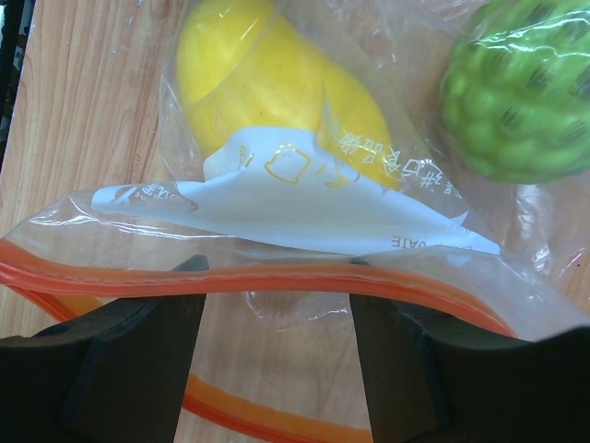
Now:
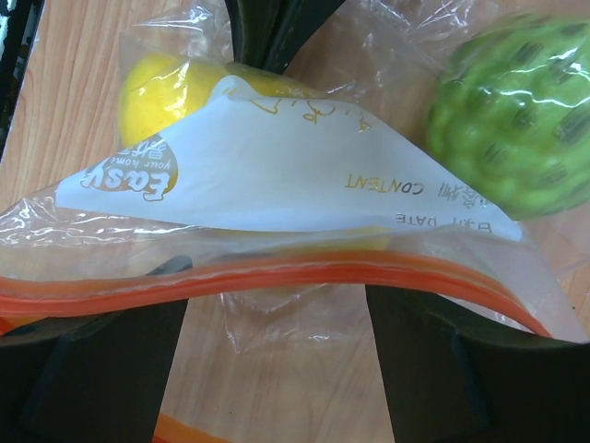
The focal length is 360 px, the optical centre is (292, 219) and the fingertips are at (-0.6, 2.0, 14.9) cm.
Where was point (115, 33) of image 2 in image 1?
[108, 14]
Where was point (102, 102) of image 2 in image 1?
[99, 84]
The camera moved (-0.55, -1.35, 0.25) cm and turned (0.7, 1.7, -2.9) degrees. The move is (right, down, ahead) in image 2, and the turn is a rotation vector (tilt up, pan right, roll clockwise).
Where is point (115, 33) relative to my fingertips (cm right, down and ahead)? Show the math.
Match in image 1: (108, 14)
Lens distortion: small
Without the rotation = (108, 14) rotated by (-0.7, -1.7, 2.9) degrees = (106, 7)
Parallax in y = 7 - 33 = -26 px
Pixels from centre = 7 - 219 = -212 px
Depth = (focal length × move down - pixels from centre × move ahead) / parallax = (360 × (-1.35) - (-212) × 0.25) / (-26) = (-486 - (-53)) / (-26) = -433 / (-26) = 16.7 cm
Right of the camera = (x - centre x) × depth / focal length = (115 - 292) × 16.7 / 360 = -8.2 cm
Down from the camera = (y - centre y) × depth / focal length = (33 - 219) × 16.7 / 360 = -8.6 cm
From the fingertips = (right, down, depth) - fingertips = (-8.2, -8.6, 16.7) - (-0.6, 2.0, 14.9) = (-7.6, -10.6, 1.8) cm
If I closed now, would that point be between the fingertips? no
